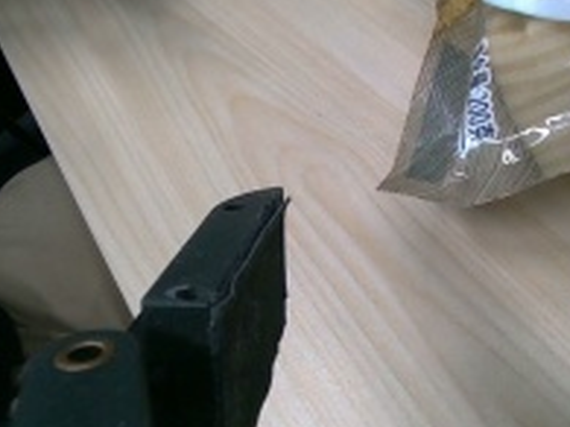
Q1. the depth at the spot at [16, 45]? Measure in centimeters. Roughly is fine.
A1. approx. 34 centimeters

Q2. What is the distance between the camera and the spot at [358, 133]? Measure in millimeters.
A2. approx. 205 millimeters

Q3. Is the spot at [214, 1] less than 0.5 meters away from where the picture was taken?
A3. yes

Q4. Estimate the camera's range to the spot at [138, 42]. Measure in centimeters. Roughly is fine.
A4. approx. 29 centimeters

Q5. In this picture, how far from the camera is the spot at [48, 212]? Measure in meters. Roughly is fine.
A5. approx. 0.40 meters

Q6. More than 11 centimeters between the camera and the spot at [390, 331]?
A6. yes

